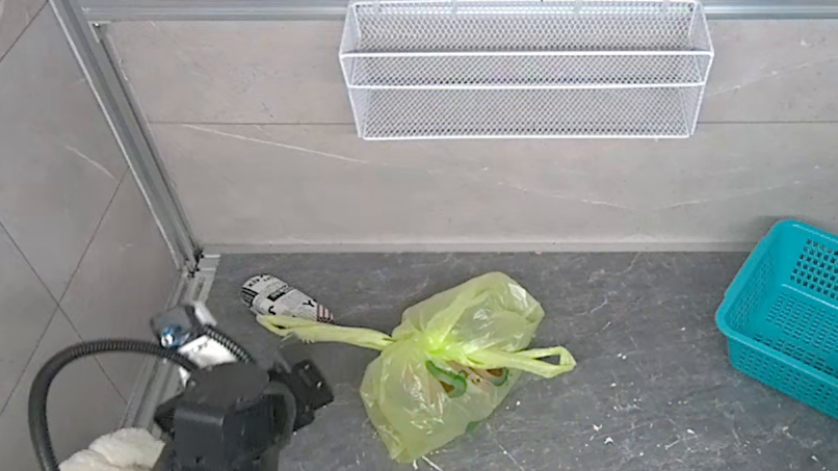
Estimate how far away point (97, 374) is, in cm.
102.7
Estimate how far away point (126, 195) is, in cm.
109.9
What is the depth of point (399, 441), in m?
0.996
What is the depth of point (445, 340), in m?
0.963
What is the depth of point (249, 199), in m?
1.186
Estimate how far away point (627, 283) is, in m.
1.193
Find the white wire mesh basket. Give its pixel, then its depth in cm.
(614, 77), 90.1 cm
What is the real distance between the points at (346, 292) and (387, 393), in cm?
30.4
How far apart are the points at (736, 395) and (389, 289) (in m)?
0.545
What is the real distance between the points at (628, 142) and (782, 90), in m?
0.220
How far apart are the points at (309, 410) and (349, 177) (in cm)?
57.7
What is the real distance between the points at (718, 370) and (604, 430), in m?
0.197
